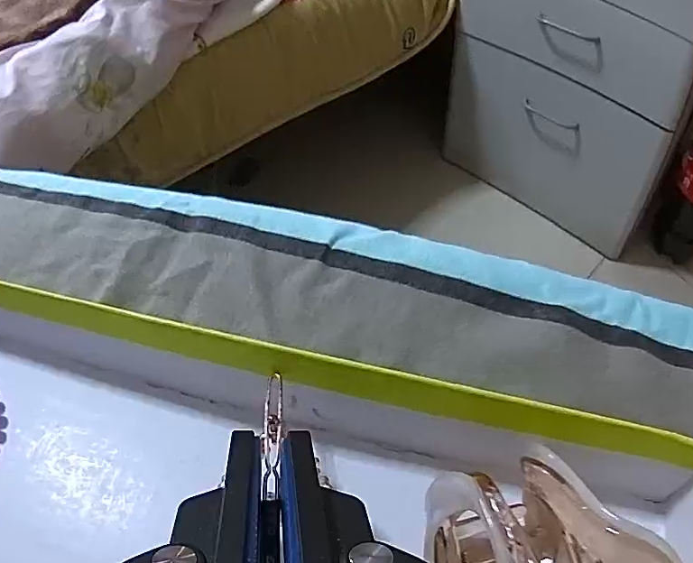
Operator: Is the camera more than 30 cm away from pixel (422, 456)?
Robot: Nope.
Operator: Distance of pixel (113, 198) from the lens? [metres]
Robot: ~0.215 m.
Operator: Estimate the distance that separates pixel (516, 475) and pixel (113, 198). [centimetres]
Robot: ~18.4 cm.
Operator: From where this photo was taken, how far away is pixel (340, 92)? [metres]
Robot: ~0.757 m.
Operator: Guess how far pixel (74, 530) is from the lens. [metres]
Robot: ~0.128 m.
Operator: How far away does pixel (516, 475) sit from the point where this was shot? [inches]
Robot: ~5.4 in.
